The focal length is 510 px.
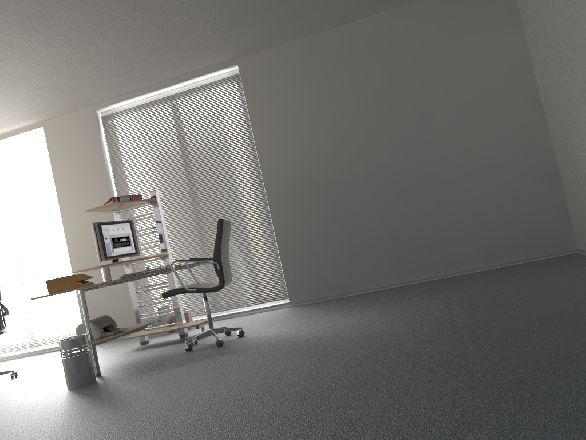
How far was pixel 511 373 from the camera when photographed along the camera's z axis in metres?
2.06

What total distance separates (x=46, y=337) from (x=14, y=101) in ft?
10.4

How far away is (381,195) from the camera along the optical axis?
5.63m

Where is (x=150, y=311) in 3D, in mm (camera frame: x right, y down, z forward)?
(-1800, 1155, 6423)

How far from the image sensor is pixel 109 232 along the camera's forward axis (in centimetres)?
494

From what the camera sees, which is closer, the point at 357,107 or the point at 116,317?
the point at 357,107

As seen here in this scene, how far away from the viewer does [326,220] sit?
579 centimetres

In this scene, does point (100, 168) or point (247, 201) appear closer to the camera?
point (247, 201)

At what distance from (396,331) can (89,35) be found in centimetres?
379

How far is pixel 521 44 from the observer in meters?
5.27

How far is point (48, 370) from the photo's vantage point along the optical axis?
502 cm

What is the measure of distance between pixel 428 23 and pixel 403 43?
1.08 feet

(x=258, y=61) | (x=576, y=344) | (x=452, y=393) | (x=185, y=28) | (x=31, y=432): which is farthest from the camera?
(x=258, y=61)

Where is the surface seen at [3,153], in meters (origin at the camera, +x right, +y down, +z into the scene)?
(-4.04, -0.93, 7.09)

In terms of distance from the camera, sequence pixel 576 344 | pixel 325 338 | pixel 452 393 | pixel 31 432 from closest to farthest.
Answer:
pixel 452 393 < pixel 576 344 < pixel 31 432 < pixel 325 338

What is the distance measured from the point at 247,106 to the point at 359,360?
3.94 meters

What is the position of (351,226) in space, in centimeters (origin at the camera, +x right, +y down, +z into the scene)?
(66, 7, 572)

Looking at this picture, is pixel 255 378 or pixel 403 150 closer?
pixel 255 378

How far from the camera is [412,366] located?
2.46m

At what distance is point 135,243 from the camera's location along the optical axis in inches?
206

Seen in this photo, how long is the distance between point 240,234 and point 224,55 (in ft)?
6.84

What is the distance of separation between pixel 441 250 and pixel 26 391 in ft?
13.6

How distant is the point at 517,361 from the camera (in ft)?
7.22
